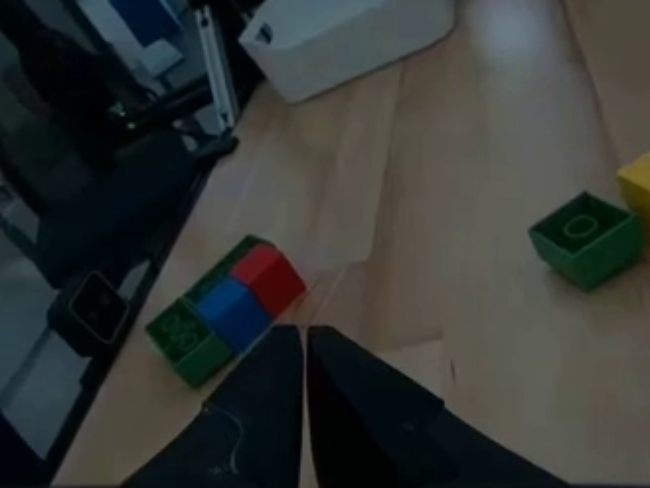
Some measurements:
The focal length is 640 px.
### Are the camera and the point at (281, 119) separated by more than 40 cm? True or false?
true

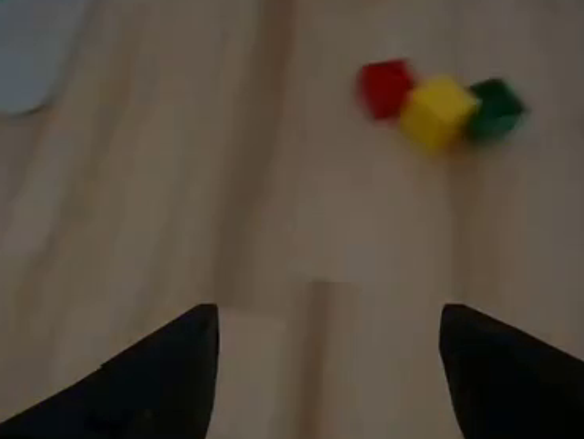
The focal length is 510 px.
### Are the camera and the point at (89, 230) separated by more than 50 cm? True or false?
false

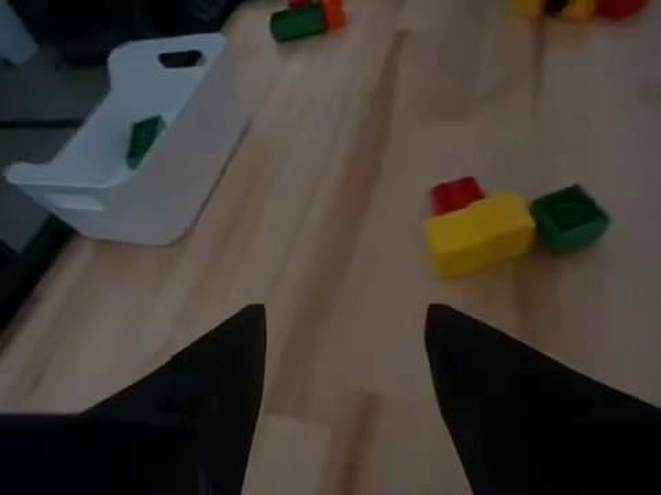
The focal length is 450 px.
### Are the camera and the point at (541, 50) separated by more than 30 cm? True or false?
true

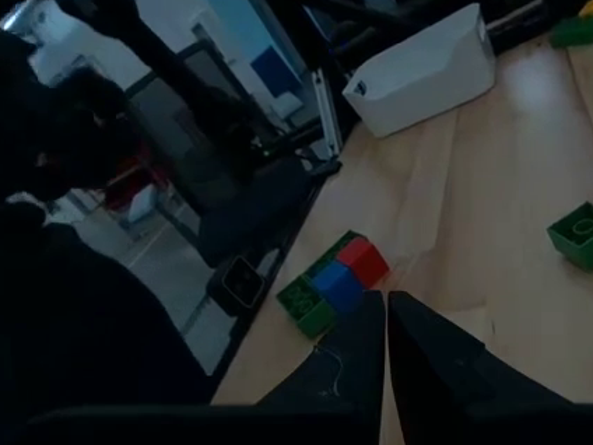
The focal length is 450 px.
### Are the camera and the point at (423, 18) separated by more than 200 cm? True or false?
false

